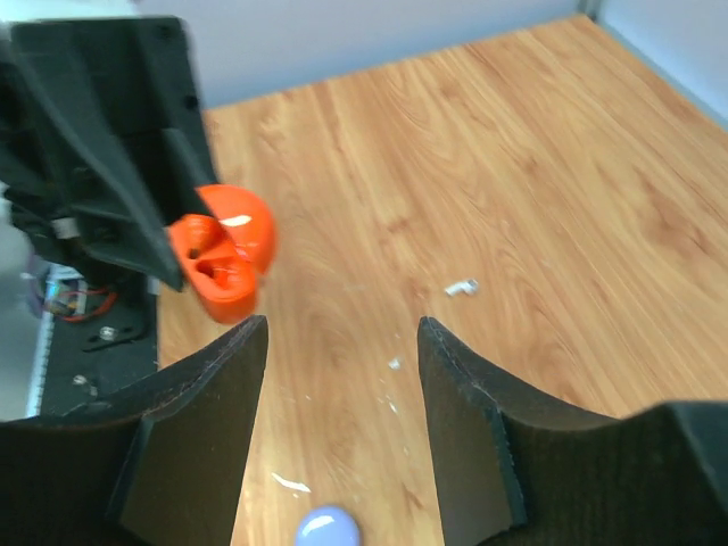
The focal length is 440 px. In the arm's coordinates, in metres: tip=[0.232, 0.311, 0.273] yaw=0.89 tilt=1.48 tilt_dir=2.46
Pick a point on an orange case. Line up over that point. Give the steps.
Orange case: at (223, 249)
Going straight down, the gripper lands at: (378, 477)
Offset right in the picture ≈ -0.045 m
Offset up in the picture ≈ 0.032 m
Picture right, in the arm's axes = (cos(yaw), sin(yaw)) = (cos(0.89), sin(0.89)) = (0.629, 0.777)
Picture up, in the arm's axes = (-sin(yaw), cos(yaw)) = (-0.777, 0.629)
Move = offset right * picture right + offset up * picture up = -0.045 * (0.629, 0.777) + 0.032 * (-0.777, 0.629) = (-0.053, -0.015) m
Goal = tip + move = (0.232, 0.311) + (-0.053, -0.015) = (0.179, 0.296) m
Length of the move = sqrt((-0.053)^2 + (-0.015)^2) = 0.055 m
Lined up before moving (within 0.02 m)? 0.055 >= 0.02, so no
